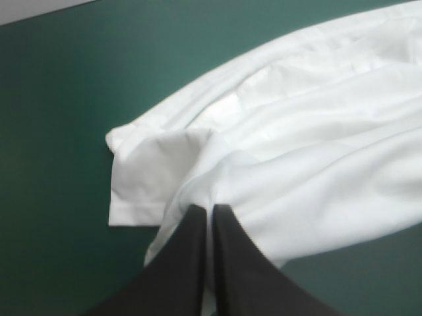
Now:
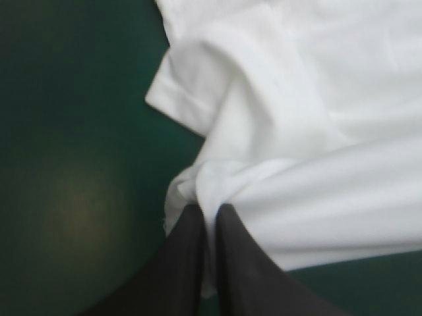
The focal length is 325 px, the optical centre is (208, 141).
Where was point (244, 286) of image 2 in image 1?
on the gripper
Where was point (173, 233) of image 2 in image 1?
on the gripper
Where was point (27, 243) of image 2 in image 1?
out of view
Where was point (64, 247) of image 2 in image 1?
out of view
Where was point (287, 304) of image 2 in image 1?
on the gripper
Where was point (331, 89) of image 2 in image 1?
out of view
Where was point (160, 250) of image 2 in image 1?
on the gripper
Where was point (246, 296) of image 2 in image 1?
on the gripper
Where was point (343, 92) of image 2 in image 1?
out of view
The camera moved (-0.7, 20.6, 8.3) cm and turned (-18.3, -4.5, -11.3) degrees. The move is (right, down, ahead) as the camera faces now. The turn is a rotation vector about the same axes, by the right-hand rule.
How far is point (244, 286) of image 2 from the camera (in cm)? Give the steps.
Same point in image 1: it moves with the camera, so can't triangulate
Depth by eye ≈ 6.8 cm
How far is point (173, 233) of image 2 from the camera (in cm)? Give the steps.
Same point in image 1: it moves with the camera, so can't triangulate
Depth by eye ≈ 9.3 cm
